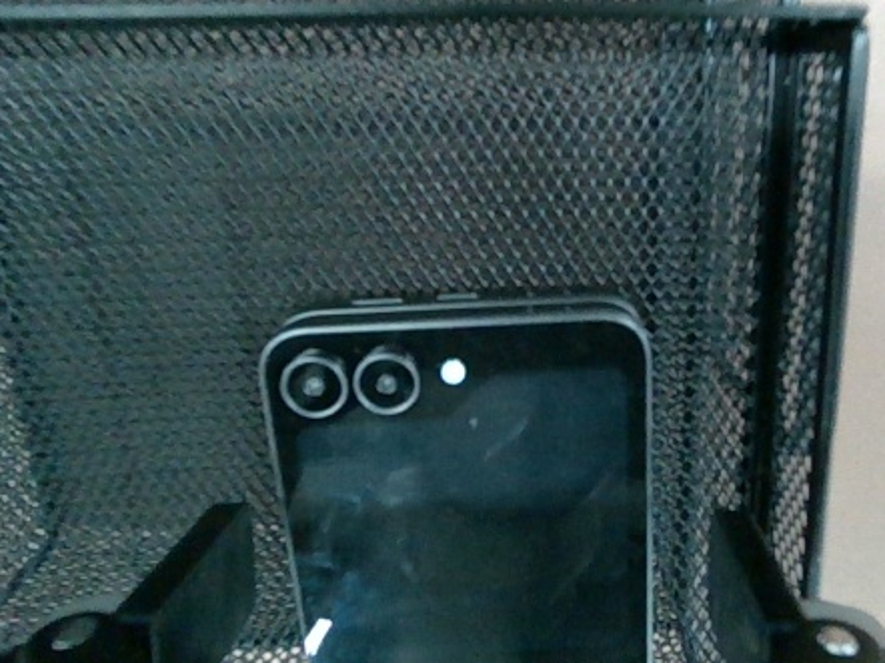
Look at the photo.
is there a small square black flip phone here
Write 1 for yes and 0 for no.
Answer:
1
